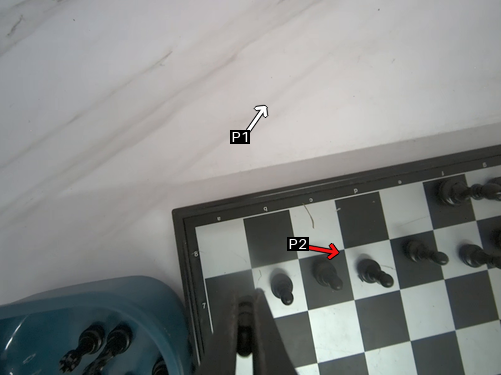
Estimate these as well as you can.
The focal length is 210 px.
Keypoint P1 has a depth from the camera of 18.5 cm.
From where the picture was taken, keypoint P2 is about 16.1 cm away.
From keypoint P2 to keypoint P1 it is 12.6 cm.
